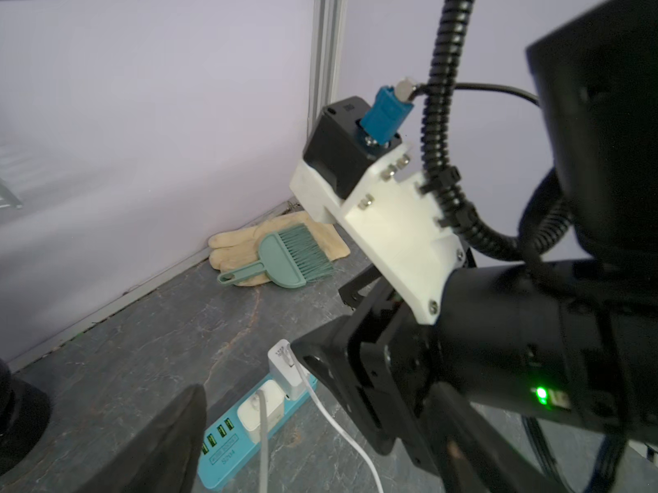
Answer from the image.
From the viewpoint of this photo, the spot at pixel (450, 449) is 8.5 cm away.
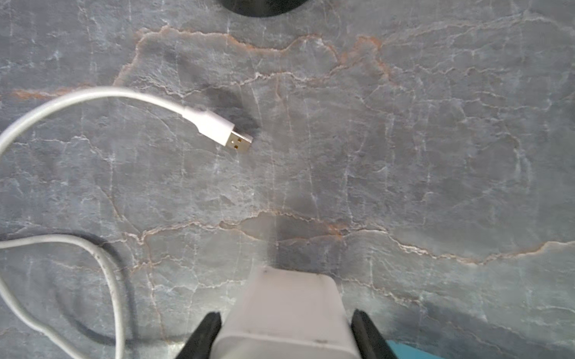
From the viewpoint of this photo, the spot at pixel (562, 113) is 13.6 cm away.
